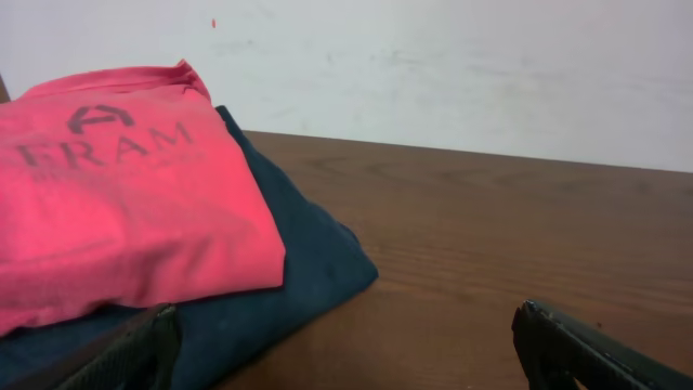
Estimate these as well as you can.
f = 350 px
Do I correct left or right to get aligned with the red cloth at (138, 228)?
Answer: Horizontally, the red cloth is offset from the gripper to the left.
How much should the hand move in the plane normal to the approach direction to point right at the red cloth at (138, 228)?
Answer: The sideways and vertical offset from the gripper's axis to the red cloth at (138, 228) is 4.4 inches left and 1.0 inches down.
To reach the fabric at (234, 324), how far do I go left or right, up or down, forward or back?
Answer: In gripper coordinates, the offset from the fingertips to the fabric at (234, 324) is 2.8 inches left, 3.8 inches down and 3.5 inches forward.
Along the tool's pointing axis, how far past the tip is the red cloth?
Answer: Ignoring sideways offset, the red cloth is ahead of the fingertips along the gripper's pointing direction by 3.4 inches.
